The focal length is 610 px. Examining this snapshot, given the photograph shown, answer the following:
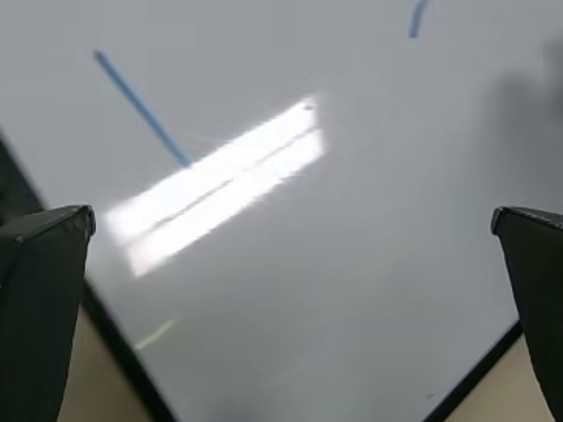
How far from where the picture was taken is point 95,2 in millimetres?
179

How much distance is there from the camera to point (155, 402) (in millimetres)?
152

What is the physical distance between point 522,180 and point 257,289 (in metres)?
0.117

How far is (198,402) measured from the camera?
0.512ft

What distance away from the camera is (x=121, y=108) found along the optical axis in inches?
6.81

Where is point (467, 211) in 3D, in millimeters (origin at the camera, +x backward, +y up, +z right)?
(-215, 0, 64)

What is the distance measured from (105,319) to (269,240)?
52 mm

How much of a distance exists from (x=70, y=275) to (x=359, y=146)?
12.9 cm

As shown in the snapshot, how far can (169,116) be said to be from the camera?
0.178 metres

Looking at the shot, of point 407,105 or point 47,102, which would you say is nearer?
point 47,102

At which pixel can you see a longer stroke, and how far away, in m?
(139,108), 0.175 m

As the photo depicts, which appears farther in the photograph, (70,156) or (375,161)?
(375,161)

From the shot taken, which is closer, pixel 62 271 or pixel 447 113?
pixel 62 271

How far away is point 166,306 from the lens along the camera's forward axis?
0.161 m

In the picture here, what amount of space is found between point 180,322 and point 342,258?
0.177 ft

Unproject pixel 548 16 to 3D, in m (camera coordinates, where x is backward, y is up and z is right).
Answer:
(-0.271, 0.086, 0.117)

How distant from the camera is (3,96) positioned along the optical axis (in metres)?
0.160

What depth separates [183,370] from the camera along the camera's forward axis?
15.7 cm
